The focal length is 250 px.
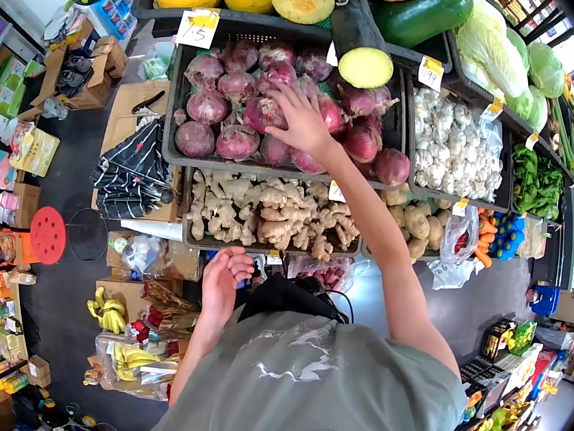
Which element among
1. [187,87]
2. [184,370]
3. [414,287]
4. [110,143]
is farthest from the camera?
[110,143]

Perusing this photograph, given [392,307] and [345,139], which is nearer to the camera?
[392,307]

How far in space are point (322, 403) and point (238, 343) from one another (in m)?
0.288

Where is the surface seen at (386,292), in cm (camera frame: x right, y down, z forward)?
(15.7, 11.5, 34.8)

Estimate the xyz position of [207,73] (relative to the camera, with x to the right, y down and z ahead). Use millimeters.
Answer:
(-169, -331, 486)

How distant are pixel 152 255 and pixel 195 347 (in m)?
0.771

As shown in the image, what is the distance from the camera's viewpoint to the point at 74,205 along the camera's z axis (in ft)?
4.308

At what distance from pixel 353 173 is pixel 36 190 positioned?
202.3cm

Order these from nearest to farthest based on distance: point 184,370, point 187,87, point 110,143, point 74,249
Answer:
point 184,370
point 187,87
point 110,143
point 74,249

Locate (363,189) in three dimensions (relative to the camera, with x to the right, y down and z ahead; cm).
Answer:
(13.0, -4.3, 40.4)

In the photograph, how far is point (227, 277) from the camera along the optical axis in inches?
16.88

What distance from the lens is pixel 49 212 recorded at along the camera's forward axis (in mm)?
886

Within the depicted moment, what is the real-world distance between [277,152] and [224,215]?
31.3cm

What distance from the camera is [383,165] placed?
21.25 inches

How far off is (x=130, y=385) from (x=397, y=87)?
1730mm

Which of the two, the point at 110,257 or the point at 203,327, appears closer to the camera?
the point at 203,327

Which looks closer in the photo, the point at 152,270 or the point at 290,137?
the point at 290,137

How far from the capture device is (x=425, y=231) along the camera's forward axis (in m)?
0.814

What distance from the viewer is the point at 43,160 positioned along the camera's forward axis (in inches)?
45.80

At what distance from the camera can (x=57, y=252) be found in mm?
862

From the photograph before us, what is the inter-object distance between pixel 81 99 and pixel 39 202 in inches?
35.40

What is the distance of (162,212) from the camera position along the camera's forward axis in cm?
60.7

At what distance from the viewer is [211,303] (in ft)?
1.224
